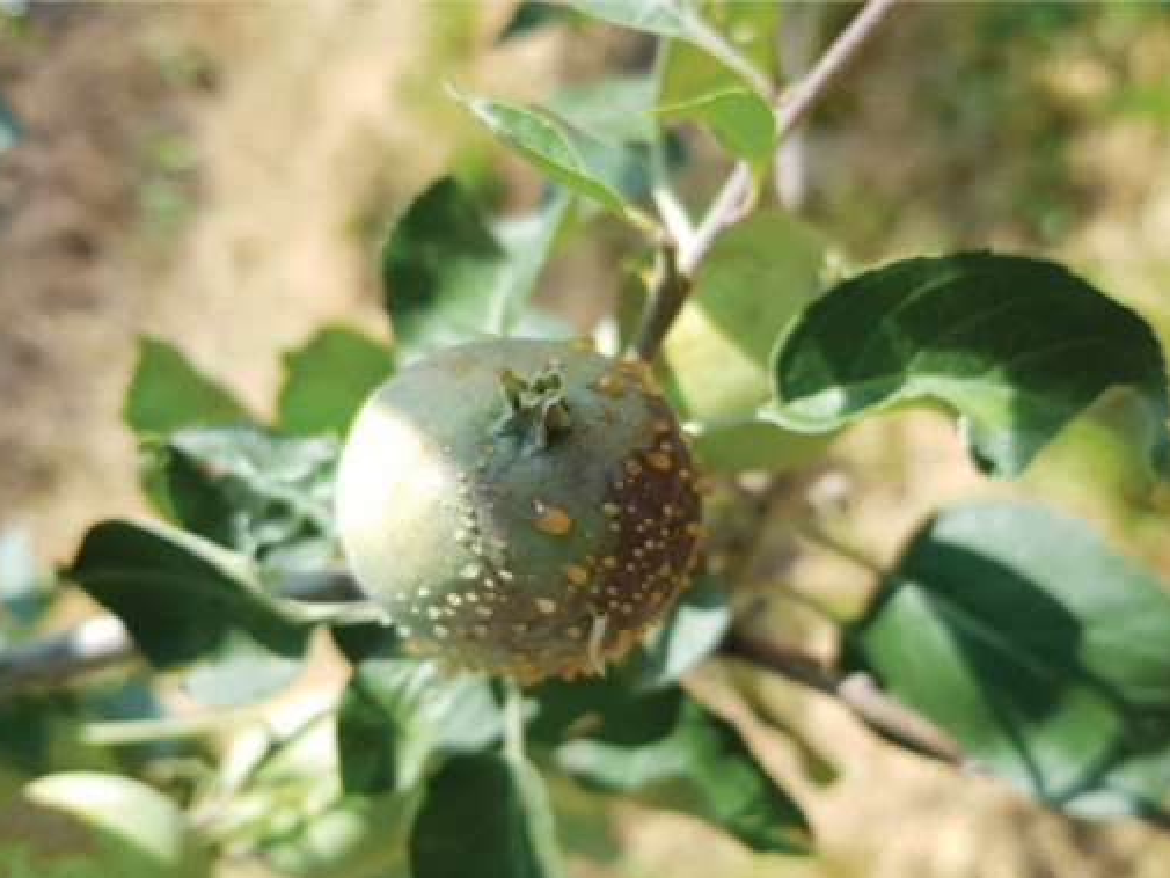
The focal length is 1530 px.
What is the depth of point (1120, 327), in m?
0.224
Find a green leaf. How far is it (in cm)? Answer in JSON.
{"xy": [969, 355], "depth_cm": 23.1}
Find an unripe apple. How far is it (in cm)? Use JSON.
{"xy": [520, 506], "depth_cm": 21.7}
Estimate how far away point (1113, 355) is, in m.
0.225
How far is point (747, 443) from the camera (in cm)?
27.8
